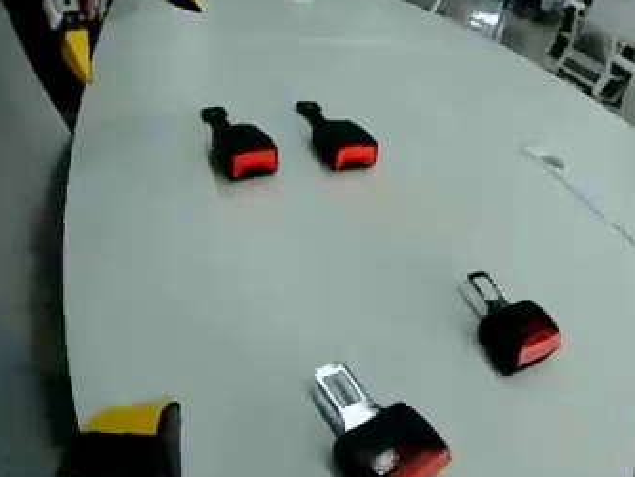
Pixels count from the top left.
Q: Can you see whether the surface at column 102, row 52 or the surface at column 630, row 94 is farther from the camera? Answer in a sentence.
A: Between the surface at column 102, row 52 and the surface at column 630, row 94, the more distant from the lens is the surface at column 630, row 94.
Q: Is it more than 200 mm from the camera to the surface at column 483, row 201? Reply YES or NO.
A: YES.
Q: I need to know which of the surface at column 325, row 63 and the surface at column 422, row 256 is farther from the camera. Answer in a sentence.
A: Looking at the surface at column 325, row 63 and the surface at column 422, row 256, the one further back is the surface at column 325, row 63.
